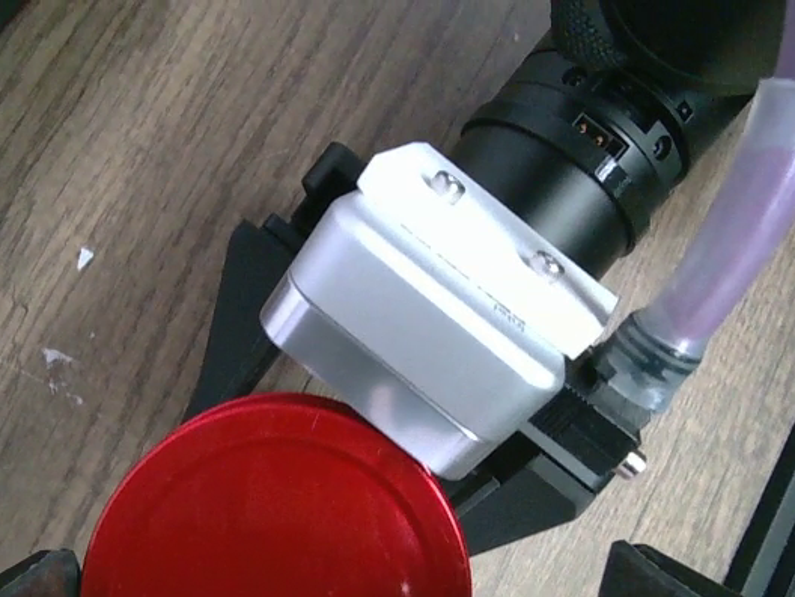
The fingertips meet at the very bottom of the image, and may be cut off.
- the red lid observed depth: 9.3 cm
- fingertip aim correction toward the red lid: left 1.0 cm; up 0.2 cm
